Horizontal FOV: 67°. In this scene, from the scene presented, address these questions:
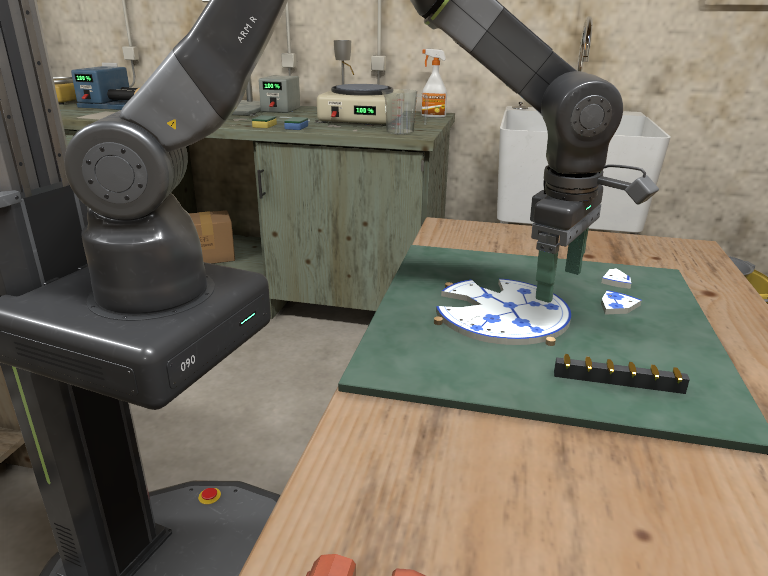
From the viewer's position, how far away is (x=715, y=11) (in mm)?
2237

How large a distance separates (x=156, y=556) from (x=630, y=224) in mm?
1779

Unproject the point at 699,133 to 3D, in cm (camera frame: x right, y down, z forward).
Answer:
(131.2, -64.3, 242.3)

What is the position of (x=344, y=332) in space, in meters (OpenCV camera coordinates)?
(-0.166, 0.188, 2.455)

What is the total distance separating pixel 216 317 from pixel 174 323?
0.059m

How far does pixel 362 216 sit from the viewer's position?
2233 millimetres

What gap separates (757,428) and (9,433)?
5.857 feet

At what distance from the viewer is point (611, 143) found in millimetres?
1956

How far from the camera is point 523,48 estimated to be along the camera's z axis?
2.254ft

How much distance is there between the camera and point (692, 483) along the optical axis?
548mm

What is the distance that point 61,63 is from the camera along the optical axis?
9.644 ft

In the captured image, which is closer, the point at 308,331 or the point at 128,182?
the point at 128,182

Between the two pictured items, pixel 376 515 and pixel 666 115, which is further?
pixel 666 115

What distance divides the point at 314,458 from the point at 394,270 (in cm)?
174.4

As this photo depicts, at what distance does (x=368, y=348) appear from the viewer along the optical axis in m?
0.739

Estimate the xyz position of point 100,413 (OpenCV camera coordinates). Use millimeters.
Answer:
(-471, 208, 967)

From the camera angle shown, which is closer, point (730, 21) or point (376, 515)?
point (376, 515)

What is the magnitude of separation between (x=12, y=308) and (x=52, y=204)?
0.157m

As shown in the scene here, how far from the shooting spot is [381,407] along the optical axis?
64.8 cm

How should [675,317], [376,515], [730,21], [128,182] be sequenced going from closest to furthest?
[376,515] → [128,182] → [675,317] → [730,21]

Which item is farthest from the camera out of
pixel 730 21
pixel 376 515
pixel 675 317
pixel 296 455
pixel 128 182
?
pixel 730 21

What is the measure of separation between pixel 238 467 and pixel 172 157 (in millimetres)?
1234

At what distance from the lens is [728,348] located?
2.538 ft
